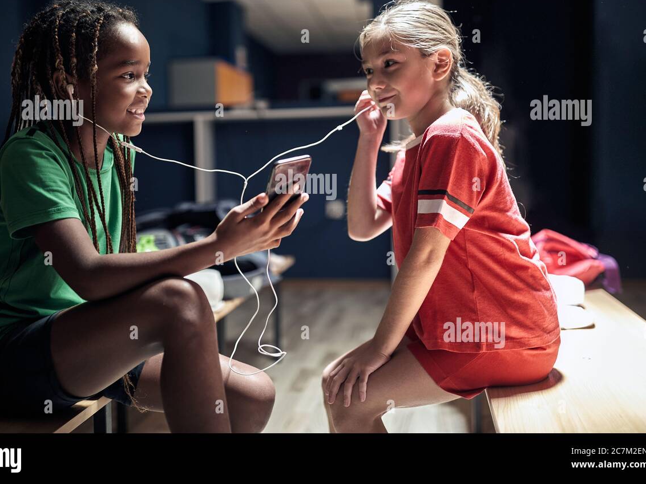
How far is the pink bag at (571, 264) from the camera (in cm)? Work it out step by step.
Opposite edges: (533, 242), (620, 277)
True size ≈ 16.3 cm
Apparent size = √((620 - 533)² + (277 - 242)²) = 94 px
Focal length ≈ 600 px
Depth = focal length · true size / apparent size = 600 · 16.3 / 94 = 104.0 cm
